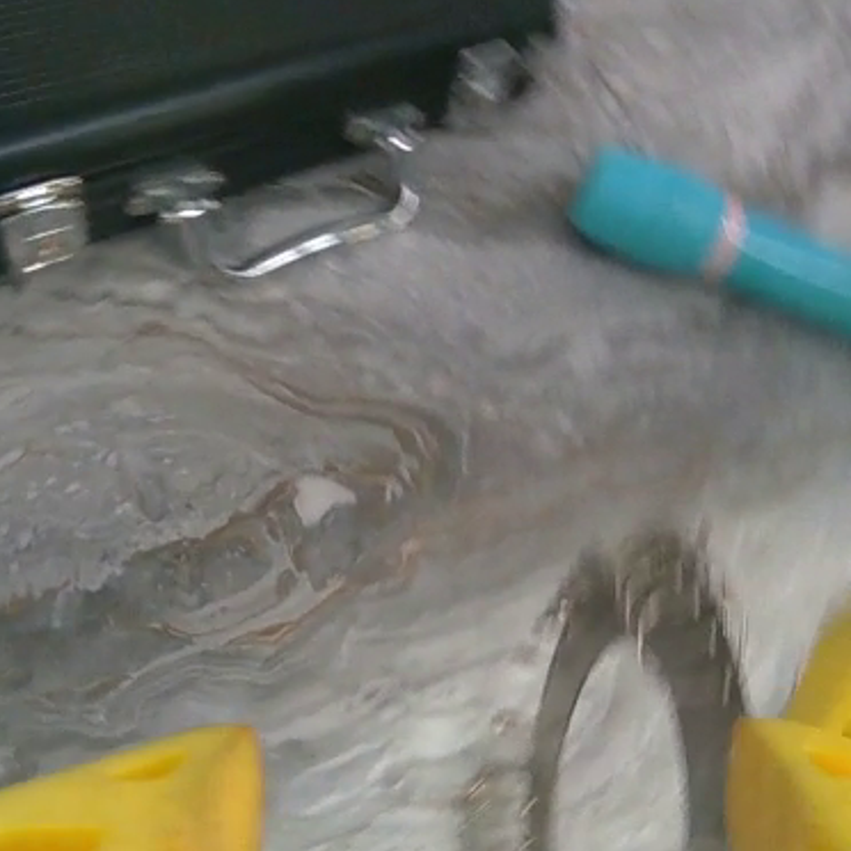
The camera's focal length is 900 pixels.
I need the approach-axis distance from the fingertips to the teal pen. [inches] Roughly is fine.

Still 13 inches.

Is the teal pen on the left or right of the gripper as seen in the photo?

Right, judging by the image.

